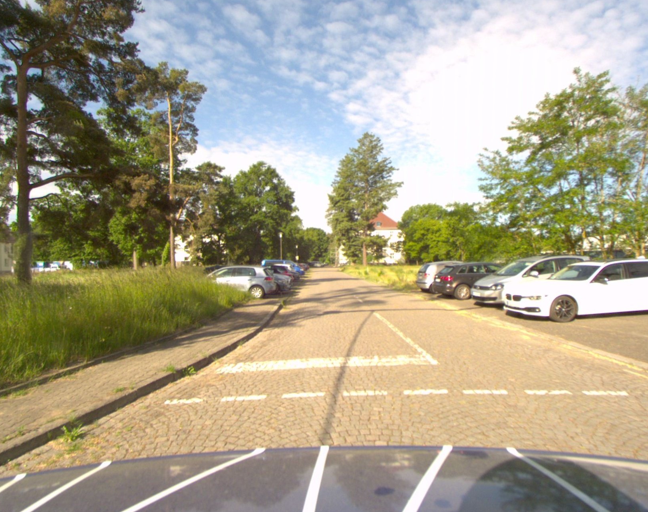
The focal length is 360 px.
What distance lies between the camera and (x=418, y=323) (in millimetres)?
9660

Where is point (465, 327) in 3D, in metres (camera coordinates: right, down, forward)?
(3.61, 1.85, 9.28)

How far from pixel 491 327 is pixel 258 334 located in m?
6.10

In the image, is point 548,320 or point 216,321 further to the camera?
point 216,321

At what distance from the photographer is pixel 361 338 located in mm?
7948

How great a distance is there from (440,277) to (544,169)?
1041 centimetres

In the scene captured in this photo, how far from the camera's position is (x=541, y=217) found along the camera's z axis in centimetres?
2002

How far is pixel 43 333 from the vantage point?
5600mm

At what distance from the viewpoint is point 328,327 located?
9.47 meters

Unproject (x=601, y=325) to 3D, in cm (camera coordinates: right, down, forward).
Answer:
(680, 170, 885)

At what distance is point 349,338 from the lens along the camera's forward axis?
26.1ft

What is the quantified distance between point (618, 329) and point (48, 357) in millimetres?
11374

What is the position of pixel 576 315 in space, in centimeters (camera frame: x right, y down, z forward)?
(600, 143, 861)

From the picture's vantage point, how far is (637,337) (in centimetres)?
750

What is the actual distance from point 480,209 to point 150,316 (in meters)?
17.3

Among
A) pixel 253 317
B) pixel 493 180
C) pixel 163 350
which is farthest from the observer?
pixel 493 180

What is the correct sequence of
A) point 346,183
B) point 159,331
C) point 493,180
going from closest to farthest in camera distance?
point 159,331 → point 493,180 → point 346,183

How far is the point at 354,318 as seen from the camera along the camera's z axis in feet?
34.8

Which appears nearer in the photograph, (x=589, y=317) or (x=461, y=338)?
(x=461, y=338)

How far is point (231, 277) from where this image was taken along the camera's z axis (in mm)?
15727

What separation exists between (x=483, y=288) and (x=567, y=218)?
6.94 metres

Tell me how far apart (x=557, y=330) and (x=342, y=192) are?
237 feet
